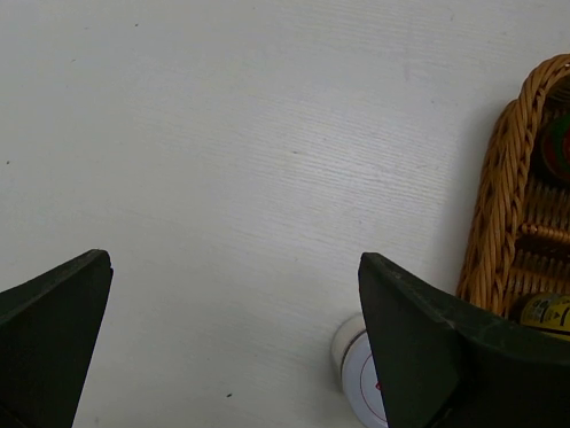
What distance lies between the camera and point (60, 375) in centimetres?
11.0

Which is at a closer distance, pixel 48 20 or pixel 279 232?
pixel 279 232

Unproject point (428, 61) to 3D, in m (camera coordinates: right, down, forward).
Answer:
(0.116, -0.124, 0.374)

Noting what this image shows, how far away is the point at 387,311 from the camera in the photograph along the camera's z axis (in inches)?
4.78

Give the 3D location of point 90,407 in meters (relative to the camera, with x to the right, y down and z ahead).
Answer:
(-0.153, 0.152, 0.340)

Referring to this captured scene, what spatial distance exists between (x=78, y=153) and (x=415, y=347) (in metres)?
0.348

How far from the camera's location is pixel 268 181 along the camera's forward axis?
1.189 feet

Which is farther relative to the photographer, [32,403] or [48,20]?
[48,20]

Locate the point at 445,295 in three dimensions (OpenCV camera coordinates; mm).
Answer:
(36, 19, 106)

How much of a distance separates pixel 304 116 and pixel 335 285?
137mm

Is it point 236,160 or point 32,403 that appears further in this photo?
point 236,160

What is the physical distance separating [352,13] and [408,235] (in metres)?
0.191

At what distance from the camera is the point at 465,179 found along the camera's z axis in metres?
0.359

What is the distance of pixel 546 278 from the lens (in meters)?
0.343

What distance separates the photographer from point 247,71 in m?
0.376

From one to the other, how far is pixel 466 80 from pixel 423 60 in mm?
37

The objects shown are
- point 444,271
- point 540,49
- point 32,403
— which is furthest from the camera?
point 540,49

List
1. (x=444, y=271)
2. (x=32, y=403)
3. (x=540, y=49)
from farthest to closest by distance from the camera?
(x=540, y=49)
(x=444, y=271)
(x=32, y=403)

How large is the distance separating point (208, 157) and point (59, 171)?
0.130 metres

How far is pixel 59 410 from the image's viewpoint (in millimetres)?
109

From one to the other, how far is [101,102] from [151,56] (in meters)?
0.059

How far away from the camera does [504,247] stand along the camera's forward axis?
29.5 centimetres

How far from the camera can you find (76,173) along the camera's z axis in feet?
1.206
